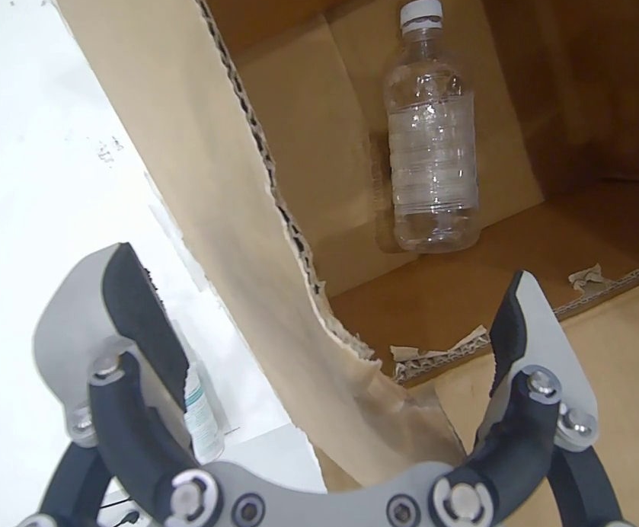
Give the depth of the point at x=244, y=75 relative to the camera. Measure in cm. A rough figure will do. 29
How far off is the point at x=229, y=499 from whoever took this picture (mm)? 60
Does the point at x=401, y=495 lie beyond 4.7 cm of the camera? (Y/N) Y
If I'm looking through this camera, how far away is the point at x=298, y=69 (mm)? 288
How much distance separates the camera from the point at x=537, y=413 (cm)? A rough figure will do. 8
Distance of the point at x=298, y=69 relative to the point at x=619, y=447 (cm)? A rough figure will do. 32
